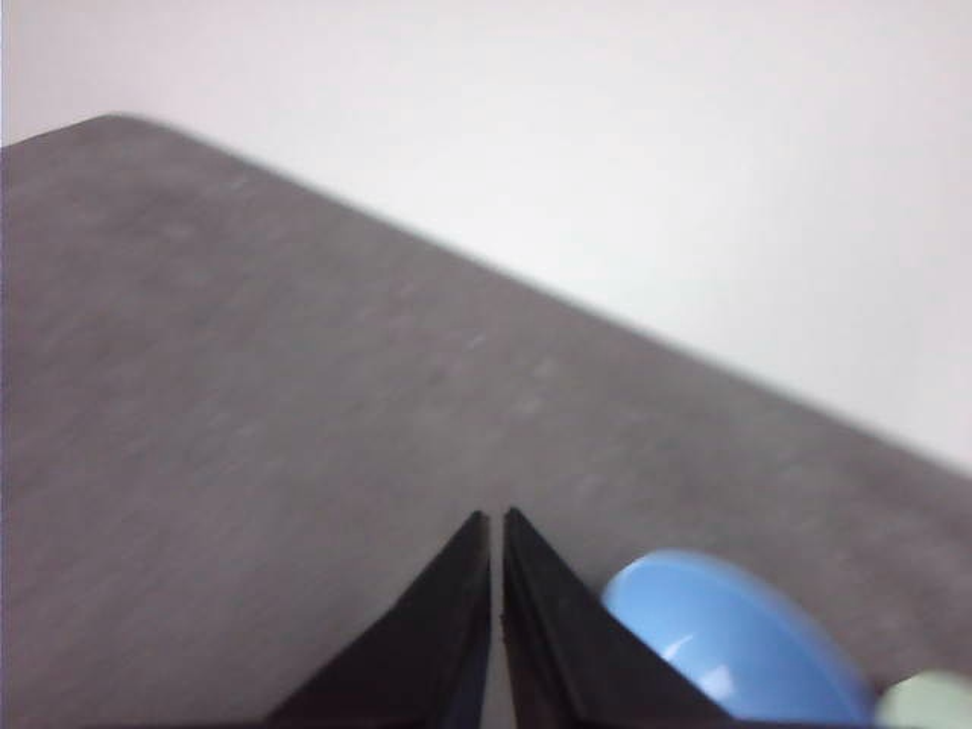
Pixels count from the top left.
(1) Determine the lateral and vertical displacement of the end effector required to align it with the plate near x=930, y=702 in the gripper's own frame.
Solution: That's 0.25 m to the right and 0.25 m down.
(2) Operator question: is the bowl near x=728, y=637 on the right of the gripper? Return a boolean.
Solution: True
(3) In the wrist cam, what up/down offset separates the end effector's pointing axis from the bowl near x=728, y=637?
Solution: Approximately 0.18 m down.
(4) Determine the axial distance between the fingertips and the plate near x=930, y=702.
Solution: Around 0.20 m forward.
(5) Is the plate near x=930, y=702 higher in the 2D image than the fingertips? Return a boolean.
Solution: False.
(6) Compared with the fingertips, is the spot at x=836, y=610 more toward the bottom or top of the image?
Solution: The spot at x=836, y=610 is nearer the bottom of the image than the fingertips.
